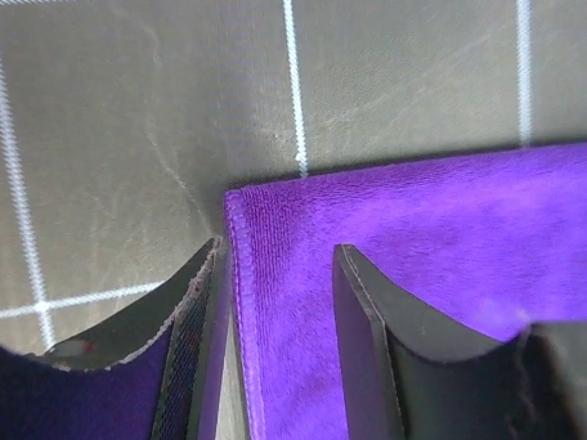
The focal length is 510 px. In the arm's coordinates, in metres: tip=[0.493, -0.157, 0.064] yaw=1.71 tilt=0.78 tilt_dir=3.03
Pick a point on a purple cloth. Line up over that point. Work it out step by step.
Purple cloth: at (578, 230)
Going straight down, the gripper lands at: (252, 222)
Gap right in the image ≈ 0.160 m
Gap up in the image ≈ -0.013 m
Image right, in the arm's axes = (cos(yaw), sin(yaw)) = (cos(1.71), sin(1.71)) = (-0.139, 0.990)
Image up, in the arm's axes = (-sin(yaw), cos(yaw)) = (-0.990, -0.139)
Move = gap right × image right + gap up × image up = 0.160 × (-0.139, 0.990) + (-0.013) × (-0.990, -0.139) = (-0.009, 0.160) m
Target = tip + move = (0.493, -0.157) + (-0.009, 0.160) = (0.484, 0.003) m
Distance to move = √((-0.009)² + 0.160²) = 0.160 m
Lined up to begin with (within 0.02 m)? 0.160 ≥ 0.02, so no
